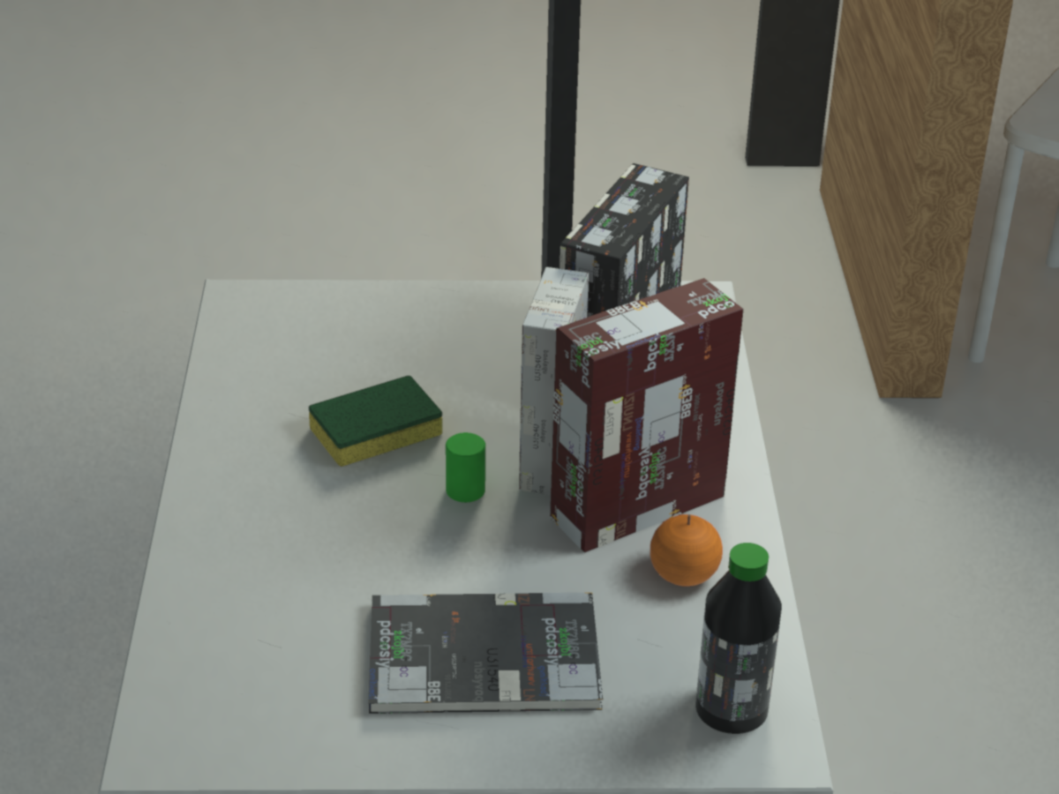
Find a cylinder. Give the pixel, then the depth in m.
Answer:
(465,467), 1.742 m

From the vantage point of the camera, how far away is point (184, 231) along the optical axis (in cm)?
370.2

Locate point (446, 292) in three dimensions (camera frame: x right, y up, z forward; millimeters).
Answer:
(-88, 111, 2052)

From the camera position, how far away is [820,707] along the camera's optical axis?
8.877 ft

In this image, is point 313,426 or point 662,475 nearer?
point 662,475

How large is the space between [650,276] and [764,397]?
4.930ft

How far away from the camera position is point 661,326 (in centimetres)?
163.2

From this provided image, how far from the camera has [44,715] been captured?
8.742ft

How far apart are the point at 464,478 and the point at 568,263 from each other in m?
0.218

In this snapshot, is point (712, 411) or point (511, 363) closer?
point (712, 411)

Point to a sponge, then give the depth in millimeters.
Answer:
(375,420), 1821 millimeters

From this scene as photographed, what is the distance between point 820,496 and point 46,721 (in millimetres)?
1245

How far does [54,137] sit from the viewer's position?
3993 mm

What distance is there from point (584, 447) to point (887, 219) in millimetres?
1714

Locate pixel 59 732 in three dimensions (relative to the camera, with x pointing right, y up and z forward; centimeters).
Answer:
(-64.4, -46.0, 263.8)

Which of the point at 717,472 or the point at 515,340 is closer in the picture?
the point at 717,472

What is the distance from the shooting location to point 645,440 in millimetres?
1678

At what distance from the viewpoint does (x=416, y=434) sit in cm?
183.0

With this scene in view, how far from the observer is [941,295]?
3178 mm
